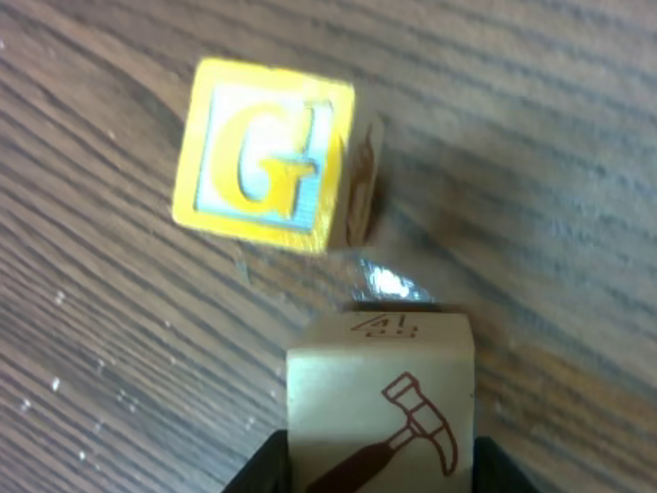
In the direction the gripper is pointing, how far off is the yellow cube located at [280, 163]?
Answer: 0.6 inches
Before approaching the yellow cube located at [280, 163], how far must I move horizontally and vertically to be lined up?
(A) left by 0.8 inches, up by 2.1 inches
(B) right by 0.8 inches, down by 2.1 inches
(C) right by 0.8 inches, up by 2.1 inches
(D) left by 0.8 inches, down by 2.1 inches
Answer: (A) left by 0.8 inches, up by 2.1 inches
